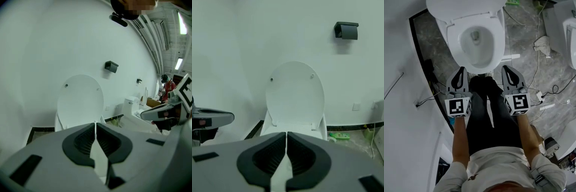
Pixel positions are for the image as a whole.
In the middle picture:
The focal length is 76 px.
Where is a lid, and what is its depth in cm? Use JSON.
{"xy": [295, 97], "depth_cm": 45.5}
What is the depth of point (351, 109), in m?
0.667
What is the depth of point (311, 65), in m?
0.632
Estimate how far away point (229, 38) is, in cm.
61.4
